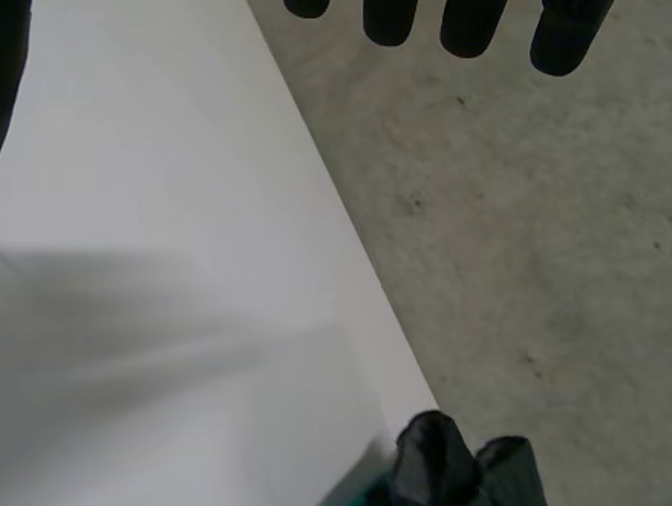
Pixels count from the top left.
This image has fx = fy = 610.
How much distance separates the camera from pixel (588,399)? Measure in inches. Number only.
24.4
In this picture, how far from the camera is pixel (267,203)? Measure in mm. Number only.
500
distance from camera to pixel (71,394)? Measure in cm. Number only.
23.2
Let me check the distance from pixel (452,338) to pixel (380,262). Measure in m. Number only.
0.114
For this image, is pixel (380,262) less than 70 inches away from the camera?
Yes
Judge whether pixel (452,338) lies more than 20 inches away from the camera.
Yes
